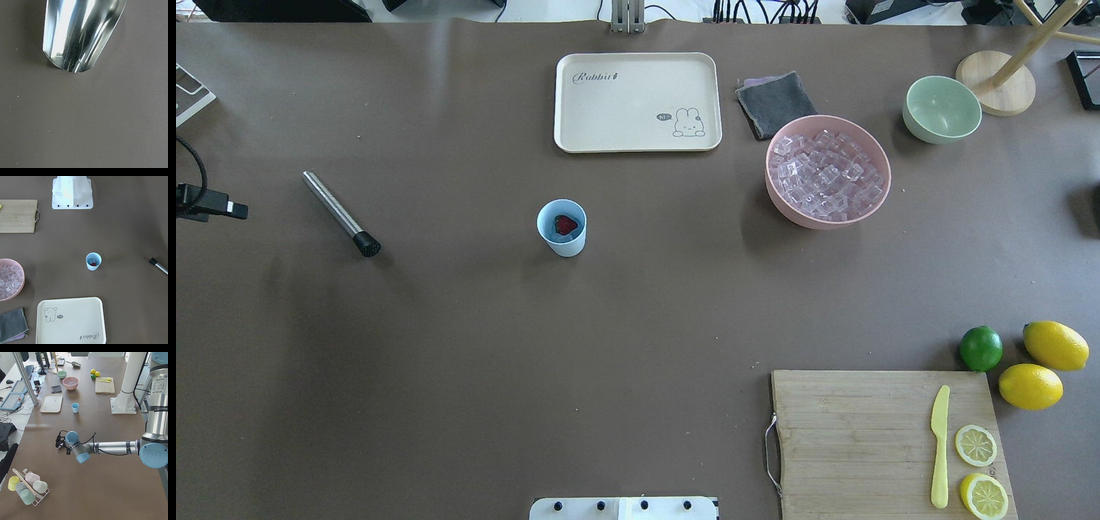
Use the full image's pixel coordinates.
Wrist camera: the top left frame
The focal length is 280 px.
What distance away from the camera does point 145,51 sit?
0.38m

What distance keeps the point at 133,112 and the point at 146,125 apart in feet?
0.08

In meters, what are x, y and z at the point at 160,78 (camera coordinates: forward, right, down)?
(0.372, 0.104, -0.008)

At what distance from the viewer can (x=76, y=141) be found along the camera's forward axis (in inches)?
14.44

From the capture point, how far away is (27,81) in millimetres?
379

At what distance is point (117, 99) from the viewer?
371 millimetres

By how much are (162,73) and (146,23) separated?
2.86 inches

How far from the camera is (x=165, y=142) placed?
1.186ft

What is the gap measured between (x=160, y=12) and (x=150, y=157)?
199 millimetres

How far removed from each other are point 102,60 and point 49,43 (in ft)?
0.24

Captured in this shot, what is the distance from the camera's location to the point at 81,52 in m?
0.36

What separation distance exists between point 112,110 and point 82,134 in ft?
0.16

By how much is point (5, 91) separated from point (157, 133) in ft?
0.68

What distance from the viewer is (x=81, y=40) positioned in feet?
1.20

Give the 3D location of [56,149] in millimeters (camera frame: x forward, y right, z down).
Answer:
(367, -35, 85)

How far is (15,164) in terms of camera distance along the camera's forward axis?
367 mm

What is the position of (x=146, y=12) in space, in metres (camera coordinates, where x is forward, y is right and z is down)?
(0.383, 0.087, -0.099)

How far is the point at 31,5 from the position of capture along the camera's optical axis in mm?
391
